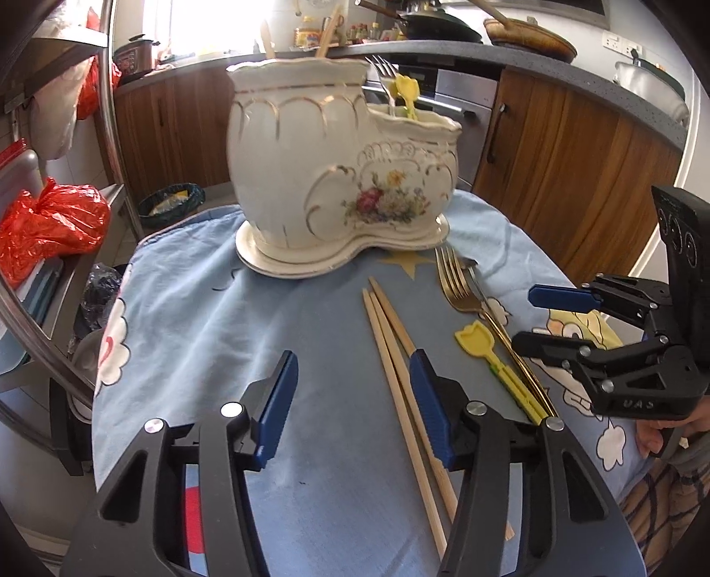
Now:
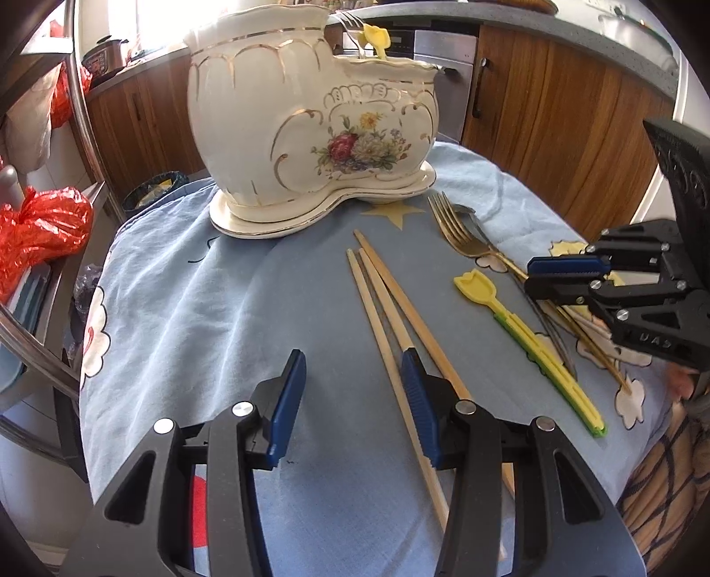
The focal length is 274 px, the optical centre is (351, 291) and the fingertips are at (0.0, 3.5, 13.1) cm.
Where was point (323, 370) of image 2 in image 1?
[335, 403]
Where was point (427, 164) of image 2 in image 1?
[442, 217]
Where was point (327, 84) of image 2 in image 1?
[361, 141]
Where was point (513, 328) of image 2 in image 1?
[505, 380]
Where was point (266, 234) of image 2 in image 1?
[290, 274]
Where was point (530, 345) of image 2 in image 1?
[520, 397]
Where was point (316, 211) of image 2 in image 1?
[338, 258]
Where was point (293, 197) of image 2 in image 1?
[319, 243]
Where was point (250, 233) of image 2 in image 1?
[276, 272]
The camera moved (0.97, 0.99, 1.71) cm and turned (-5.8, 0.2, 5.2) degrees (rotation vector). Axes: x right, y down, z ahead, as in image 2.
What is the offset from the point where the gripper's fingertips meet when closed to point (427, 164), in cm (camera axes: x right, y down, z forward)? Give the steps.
Match in image 1: (442, 217)
Lens distortion: too large to triangulate
Depth by eye ≈ 22.0 cm
Right of the camera ≈ 6.8 cm
Down from the camera ≈ -11.3 cm
Offset = (right, down, depth) - fingertips = (6.8, -11.3, 22.0) - (0.0, 3.5, 13.1) = (6.8, -14.8, 8.9) cm
Between the fingers? no
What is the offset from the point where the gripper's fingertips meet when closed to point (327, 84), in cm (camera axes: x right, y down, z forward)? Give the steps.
Match in image 1: (361, 141)
Lens distortion: too large to triangulate
Depth by eye ≈ 11.3 cm
Right of the camera ≈ -1.3 cm
Down from the camera ≈ -10.9 cm
Offset = (right, down, depth) - fingertips = (-1.3, -10.9, 11.3) - (0.0, 3.5, 13.1) = (-1.3, -14.4, -1.8) cm
Between the fingers? no
